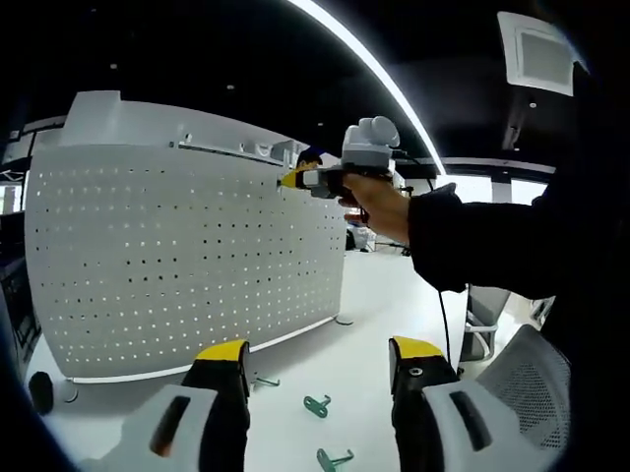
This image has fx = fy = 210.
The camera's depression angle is 4°.
